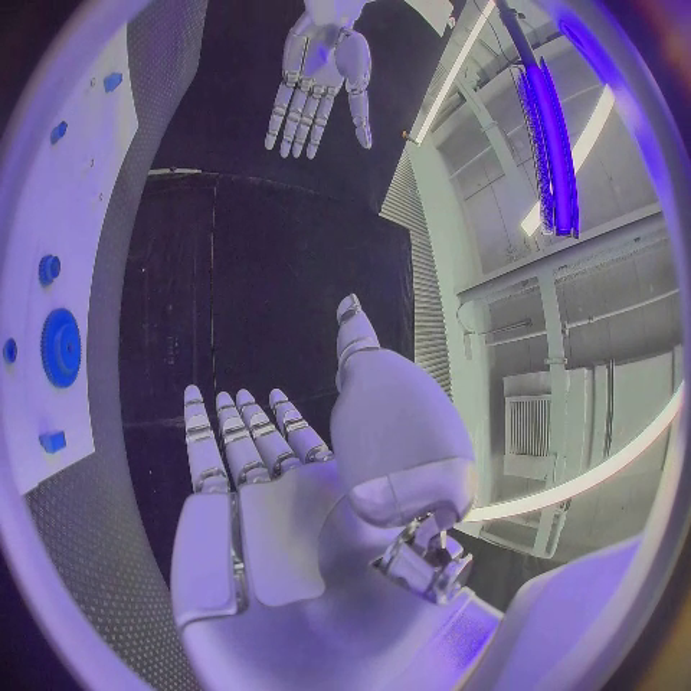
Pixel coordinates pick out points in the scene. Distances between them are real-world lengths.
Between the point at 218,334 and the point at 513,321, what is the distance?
2.98 metres

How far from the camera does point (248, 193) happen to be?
71.5 centimetres

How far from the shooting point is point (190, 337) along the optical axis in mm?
628

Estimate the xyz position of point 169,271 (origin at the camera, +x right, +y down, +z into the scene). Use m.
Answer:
(-0.655, -0.227, 0.556)

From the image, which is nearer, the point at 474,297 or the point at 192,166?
the point at 192,166

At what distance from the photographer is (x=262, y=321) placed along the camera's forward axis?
2.548 ft

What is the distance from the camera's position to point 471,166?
6.077 feet

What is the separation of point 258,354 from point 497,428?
278.2cm

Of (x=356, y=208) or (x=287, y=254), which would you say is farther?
(x=356, y=208)

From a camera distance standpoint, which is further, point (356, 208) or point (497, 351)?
point (497, 351)

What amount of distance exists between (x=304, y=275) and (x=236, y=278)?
1.003ft

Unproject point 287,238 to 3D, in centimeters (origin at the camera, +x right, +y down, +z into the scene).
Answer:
(-24.0, -39.3, 82.3)

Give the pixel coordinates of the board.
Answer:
[79, 216]

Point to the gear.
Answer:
(61,347)

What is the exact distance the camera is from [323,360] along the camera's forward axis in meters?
0.92

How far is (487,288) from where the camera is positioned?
161.4cm

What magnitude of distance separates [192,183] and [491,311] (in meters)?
3.06

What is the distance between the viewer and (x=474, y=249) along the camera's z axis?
2.15m

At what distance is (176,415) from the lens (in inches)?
22.79
